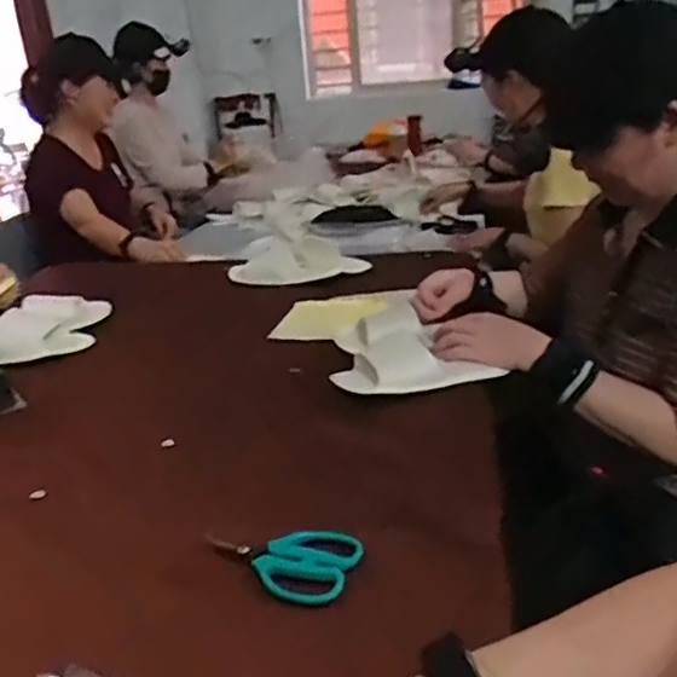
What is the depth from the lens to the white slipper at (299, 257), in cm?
139.2
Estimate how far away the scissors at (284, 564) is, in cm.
60.0
